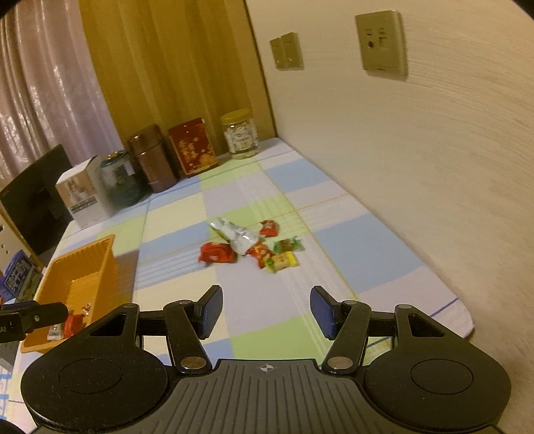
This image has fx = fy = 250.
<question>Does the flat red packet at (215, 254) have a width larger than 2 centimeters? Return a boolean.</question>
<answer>true</answer>
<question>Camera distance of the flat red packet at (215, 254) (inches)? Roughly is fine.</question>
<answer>16 inches</answer>
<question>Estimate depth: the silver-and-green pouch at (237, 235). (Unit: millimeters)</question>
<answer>436 millimeters</answer>
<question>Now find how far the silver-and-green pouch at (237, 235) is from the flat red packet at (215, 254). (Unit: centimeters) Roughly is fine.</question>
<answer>5 centimeters</answer>
